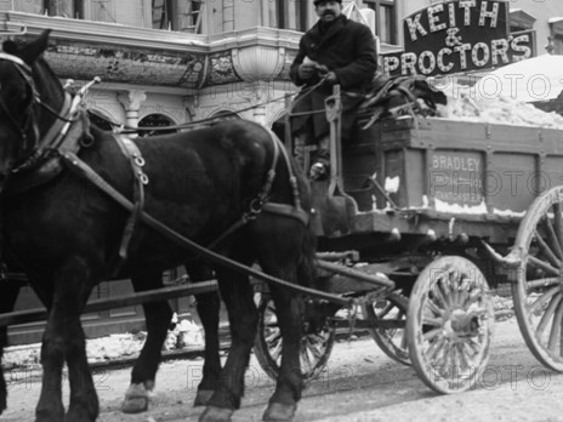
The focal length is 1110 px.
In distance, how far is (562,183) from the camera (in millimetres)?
10540

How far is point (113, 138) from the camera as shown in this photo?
737cm

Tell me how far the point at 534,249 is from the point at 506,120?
1244 millimetres

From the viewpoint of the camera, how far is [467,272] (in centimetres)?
908

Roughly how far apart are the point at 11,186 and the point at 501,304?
1269cm

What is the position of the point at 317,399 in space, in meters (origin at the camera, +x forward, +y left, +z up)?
(8.87, -0.29, -1.51)

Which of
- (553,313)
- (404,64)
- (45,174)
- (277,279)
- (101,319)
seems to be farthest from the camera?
(404,64)

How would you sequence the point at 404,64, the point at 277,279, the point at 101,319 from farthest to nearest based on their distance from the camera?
the point at 404,64, the point at 101,319, the point at 277,279

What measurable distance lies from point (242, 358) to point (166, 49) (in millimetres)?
11431

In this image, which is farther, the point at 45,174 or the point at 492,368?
the point at 492,368

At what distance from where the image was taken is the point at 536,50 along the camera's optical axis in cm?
2804

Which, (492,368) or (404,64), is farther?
(404,64)

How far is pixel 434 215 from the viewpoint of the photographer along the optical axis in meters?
9.05

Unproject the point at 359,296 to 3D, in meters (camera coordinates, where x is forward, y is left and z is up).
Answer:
(9.23, -0.65, -0.71)

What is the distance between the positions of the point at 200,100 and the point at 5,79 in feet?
44.7

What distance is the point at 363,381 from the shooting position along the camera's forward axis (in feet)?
32.9

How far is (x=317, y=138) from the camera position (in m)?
9.47

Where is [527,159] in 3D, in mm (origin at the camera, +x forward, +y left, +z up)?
(10136, -2247, 472)

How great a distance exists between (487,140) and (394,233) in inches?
57.6

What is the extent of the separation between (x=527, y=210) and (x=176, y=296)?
3.61 m

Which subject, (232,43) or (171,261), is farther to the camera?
(232,43)

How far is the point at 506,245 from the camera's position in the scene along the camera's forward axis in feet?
33.7

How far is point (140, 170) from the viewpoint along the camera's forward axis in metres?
7.25
